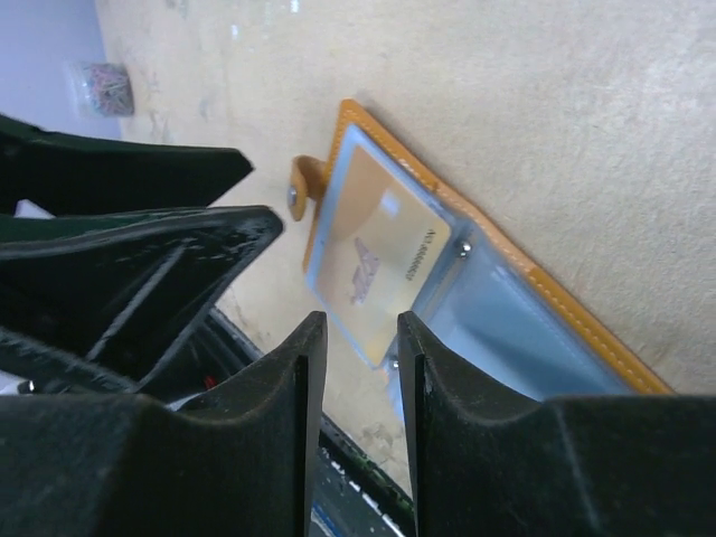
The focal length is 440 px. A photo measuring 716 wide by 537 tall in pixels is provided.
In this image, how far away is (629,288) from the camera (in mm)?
114

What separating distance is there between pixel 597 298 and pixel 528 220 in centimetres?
3.0

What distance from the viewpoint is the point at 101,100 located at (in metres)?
0.471

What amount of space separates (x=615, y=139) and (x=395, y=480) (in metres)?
0.197

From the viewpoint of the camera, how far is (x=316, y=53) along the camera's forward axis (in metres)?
0.197

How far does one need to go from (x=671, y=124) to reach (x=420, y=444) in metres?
0.090

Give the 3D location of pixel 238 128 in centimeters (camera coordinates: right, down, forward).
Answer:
(-8.2, -9.5, 28.3)

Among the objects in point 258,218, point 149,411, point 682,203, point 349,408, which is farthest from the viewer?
point 349,408

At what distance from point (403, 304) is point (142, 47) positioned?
1.309ft

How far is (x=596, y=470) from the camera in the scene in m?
0.031

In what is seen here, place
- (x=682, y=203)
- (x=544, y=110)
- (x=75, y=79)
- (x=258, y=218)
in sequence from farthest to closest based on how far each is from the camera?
(x=75, y=79)
(x=258, y=218)
(x=544, y=110)
(x=682, y=203)

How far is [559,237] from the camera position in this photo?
0.126 meters

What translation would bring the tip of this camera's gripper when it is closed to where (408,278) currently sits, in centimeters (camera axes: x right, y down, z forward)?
(1.8, -1.4, 1.8)

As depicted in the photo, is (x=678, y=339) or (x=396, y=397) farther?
(x=396, y=397)

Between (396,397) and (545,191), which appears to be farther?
(396,397)

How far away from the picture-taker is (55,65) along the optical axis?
54.2 cm

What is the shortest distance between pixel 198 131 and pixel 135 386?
0.813 ft

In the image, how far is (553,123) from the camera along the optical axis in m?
0.119

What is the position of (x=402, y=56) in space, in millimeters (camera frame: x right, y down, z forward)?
(13, -78, 157)

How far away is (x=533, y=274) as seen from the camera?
133 millimetres

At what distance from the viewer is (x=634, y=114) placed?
0.103m

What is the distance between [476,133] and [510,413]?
9.8 centimetres

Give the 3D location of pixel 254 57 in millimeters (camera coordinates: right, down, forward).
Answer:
(-62, -121, 243)

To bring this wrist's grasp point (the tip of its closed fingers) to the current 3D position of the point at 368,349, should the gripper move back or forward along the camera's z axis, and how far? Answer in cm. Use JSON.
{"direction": "forward", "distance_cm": 5.2}

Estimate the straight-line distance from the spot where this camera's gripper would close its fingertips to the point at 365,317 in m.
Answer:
0.048

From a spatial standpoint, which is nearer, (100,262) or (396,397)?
(100,262)

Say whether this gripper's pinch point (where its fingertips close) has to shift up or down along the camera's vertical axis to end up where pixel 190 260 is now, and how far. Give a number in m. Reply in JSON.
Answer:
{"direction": "up", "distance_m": 0.021}
